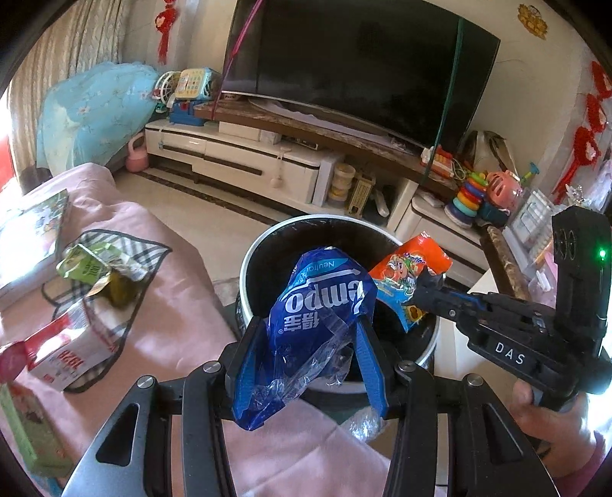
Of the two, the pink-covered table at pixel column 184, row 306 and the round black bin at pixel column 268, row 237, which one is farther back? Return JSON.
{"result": "round black bin"}
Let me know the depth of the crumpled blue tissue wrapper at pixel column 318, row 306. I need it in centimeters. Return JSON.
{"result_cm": 10.6}
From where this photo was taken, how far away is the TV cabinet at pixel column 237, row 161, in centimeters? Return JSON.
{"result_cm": 92.3}
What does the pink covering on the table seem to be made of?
It seems to be made of fabric.
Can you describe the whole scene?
This is a lived-in room with a large dark television above a white cabinet, and red ornaments hanging on the walls. A table with a pink cover holds packages and a checked cloth on the left. In front, black gripper jaws with blue inner pads hold a blue plastic wrapper, and a second gripper on the right holds a colorful orange one near an open bin.
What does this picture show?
It shows grippers holding crumpled wrappers over a round bin in a cluttered living room.
